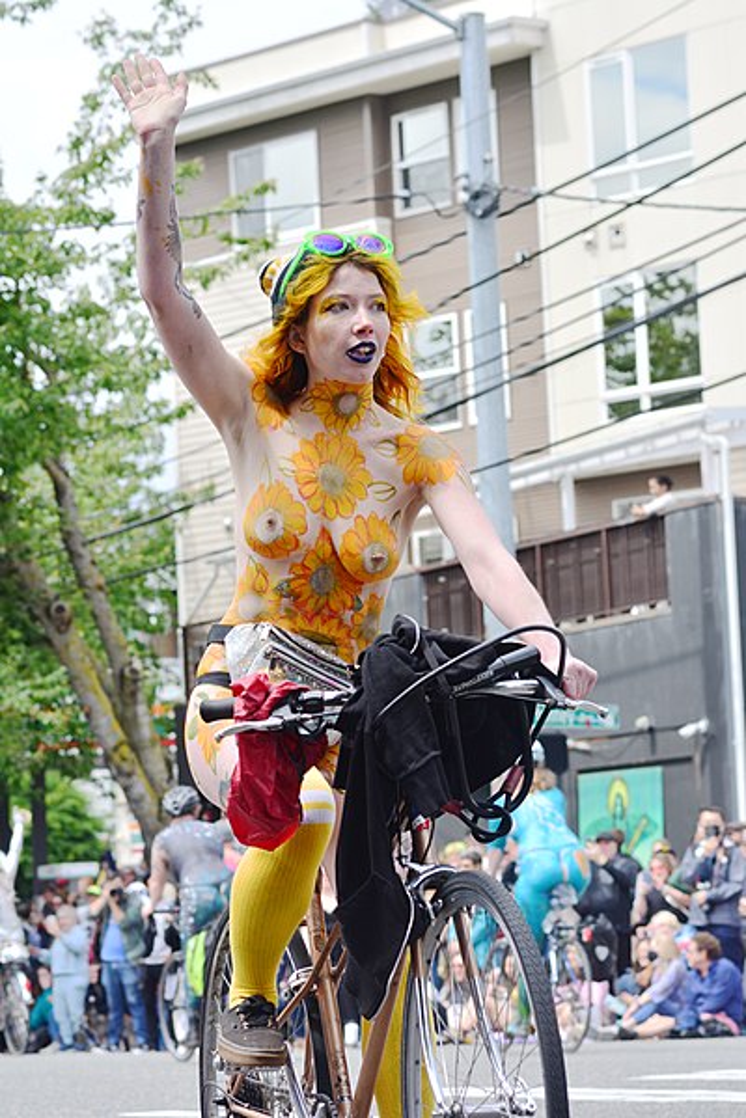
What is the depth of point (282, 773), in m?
5.129
